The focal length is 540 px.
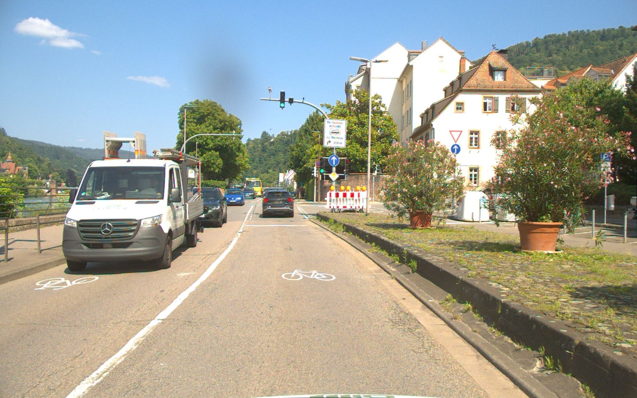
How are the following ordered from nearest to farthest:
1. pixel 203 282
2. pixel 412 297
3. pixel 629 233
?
pixel 412 297, pixel 203 282, pixel 629 233

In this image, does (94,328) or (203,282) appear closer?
(94,328)

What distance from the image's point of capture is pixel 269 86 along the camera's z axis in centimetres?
2936

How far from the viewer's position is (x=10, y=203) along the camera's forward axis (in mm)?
19996

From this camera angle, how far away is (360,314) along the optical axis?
675 centimetres

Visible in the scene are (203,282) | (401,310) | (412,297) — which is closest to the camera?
(401,310)

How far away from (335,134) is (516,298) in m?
24.6

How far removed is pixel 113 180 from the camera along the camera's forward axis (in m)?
12.8

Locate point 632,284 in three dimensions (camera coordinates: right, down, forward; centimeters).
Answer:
(371, 102, 643)

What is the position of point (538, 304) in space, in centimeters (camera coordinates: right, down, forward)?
(215, 103, 534)

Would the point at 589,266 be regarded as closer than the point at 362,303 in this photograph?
No

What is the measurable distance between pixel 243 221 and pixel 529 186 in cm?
1783

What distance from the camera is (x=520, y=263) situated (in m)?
8.29

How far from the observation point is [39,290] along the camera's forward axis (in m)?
8.67

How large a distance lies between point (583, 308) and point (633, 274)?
285 cm

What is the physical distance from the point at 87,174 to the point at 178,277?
3.47m

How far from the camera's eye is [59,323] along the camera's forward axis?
21.3 ft

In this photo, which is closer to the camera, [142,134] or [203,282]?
[203,282]

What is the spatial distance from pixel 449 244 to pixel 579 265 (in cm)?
302

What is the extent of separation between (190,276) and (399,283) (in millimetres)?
3776

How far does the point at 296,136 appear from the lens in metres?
75.3

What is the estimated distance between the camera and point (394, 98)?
6846 cm

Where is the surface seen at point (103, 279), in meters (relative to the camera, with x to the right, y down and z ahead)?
(-4.02, 1.45, 9.79)
